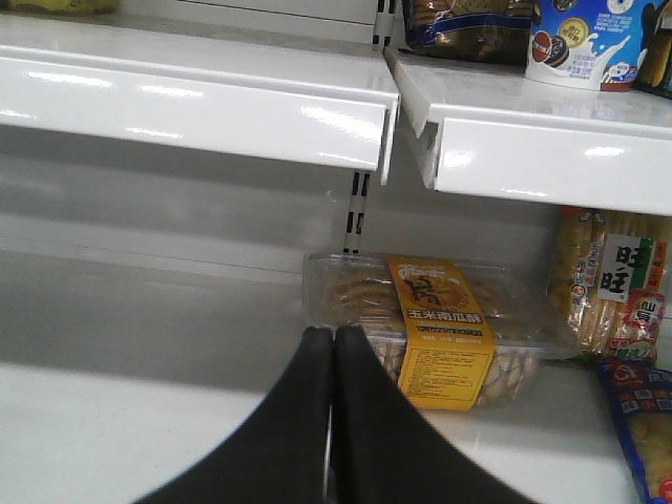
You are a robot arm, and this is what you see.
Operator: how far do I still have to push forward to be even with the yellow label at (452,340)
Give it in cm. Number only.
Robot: 26.2
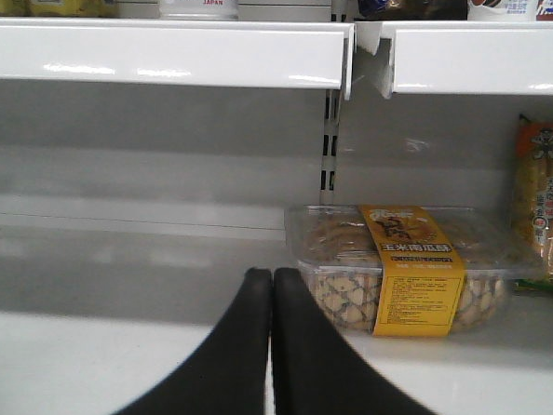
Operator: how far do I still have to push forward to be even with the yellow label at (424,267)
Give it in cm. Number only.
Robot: 25.7
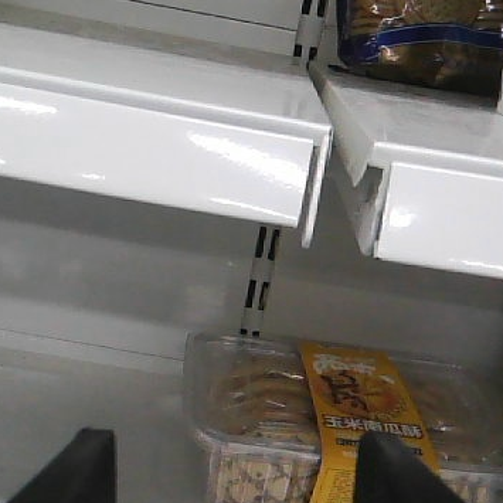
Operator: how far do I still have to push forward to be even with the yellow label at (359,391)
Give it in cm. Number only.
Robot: 33.4
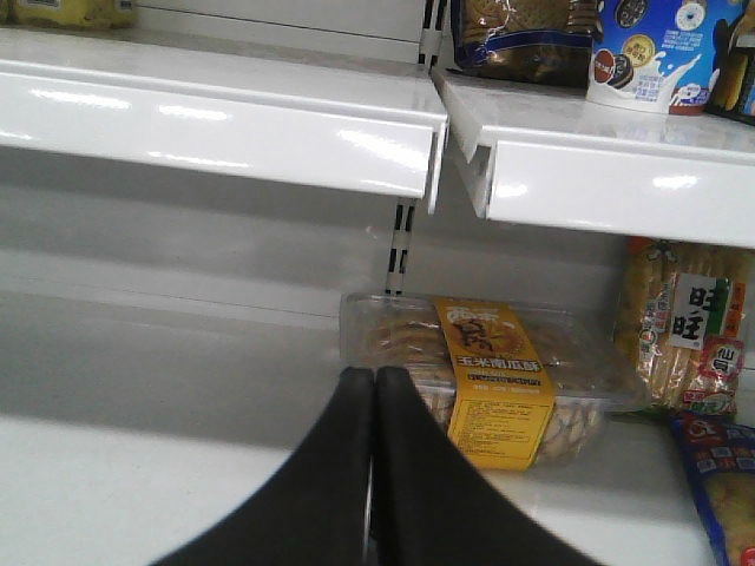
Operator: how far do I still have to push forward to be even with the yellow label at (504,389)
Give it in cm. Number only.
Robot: 26.3
